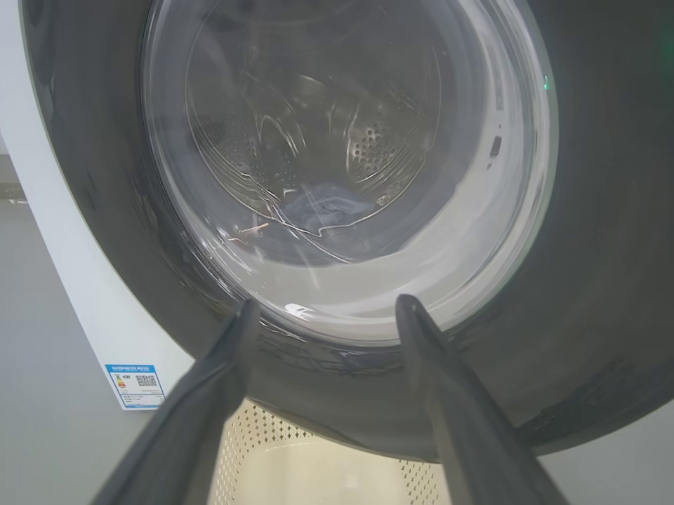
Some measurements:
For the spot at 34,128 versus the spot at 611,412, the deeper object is the spot at 34,128.
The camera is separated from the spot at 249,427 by 48.9 cm.
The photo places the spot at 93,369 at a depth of 60.3 cm.
